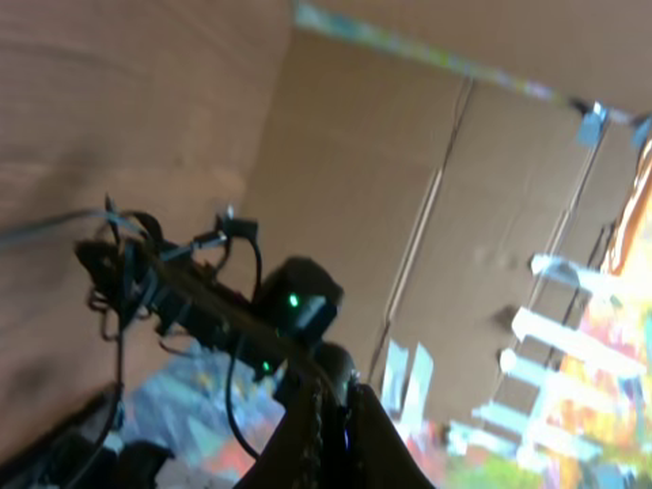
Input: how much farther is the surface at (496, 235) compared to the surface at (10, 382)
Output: 51.4 centimeters.
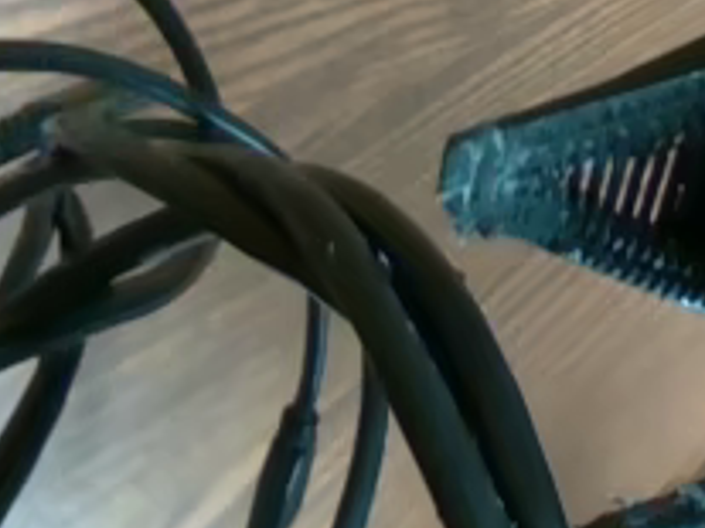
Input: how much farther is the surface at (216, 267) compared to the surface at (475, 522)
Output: 29.7 centimeters.
